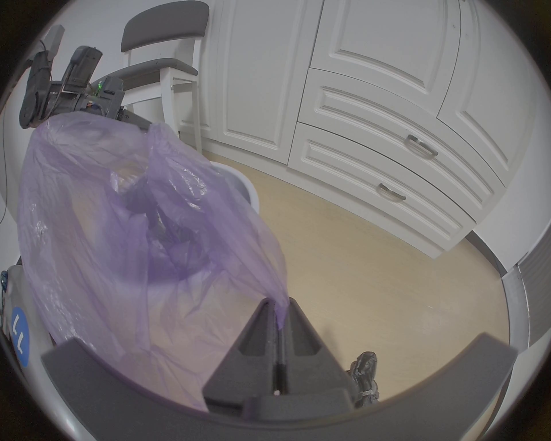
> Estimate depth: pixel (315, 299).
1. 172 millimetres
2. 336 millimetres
2
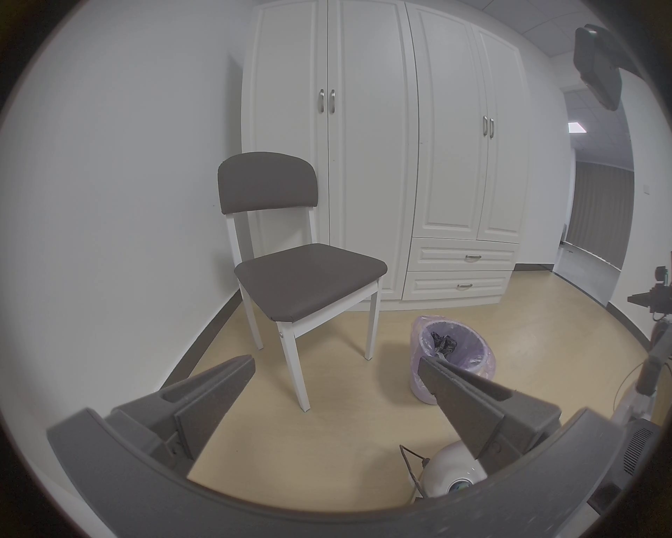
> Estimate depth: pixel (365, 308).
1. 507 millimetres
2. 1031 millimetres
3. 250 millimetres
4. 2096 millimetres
2
